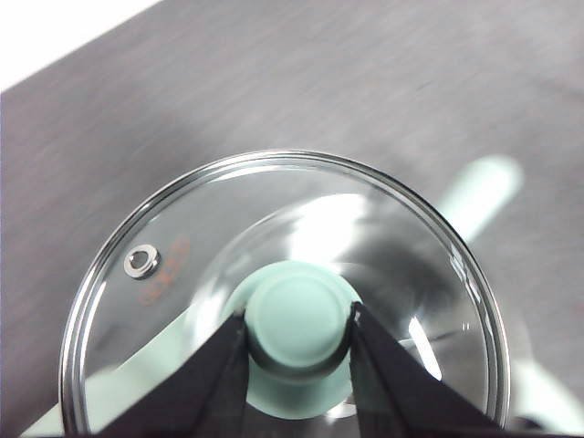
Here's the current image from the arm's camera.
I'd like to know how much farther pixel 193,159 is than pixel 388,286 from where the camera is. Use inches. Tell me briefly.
The range offset of pixel 193,159 beyond pixel 388,286 is 8.5 inches.
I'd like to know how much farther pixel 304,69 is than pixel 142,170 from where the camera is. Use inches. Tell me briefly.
The range offset of pixel 304,69 beyond pixel 142,170 is 2.3 inches.
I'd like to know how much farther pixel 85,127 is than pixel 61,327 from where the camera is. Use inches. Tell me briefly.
The range offset of pixel 85,127 beyond pixel 61,327 is 3.0 inches.
